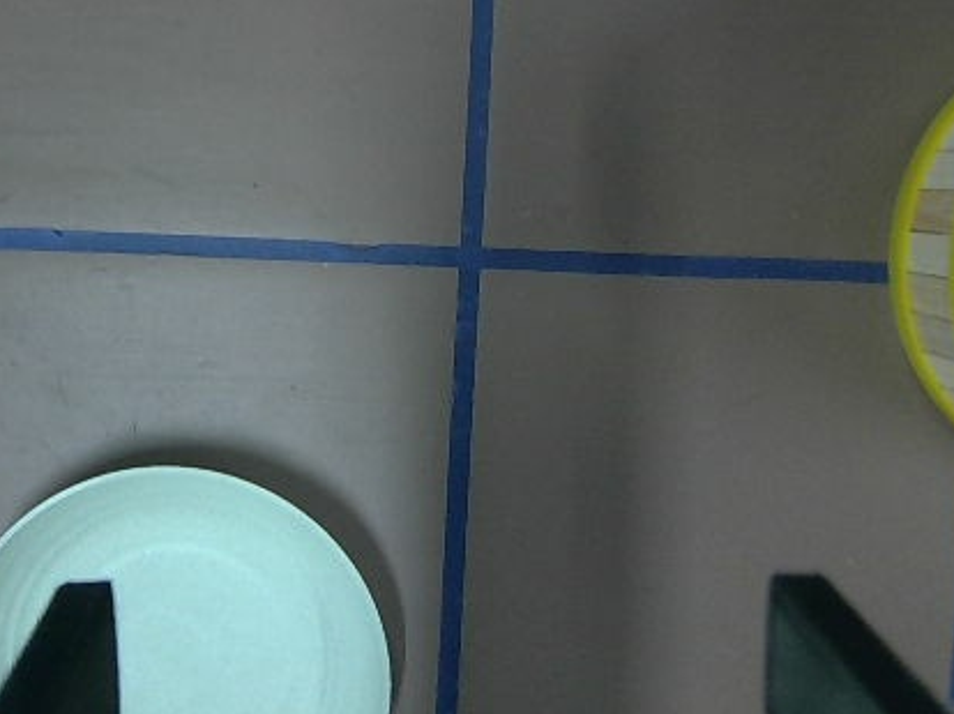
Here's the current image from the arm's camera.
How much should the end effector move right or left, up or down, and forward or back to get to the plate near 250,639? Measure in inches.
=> 2.4 inches to the left, 6.8 inches down and 12.7 inches forward.
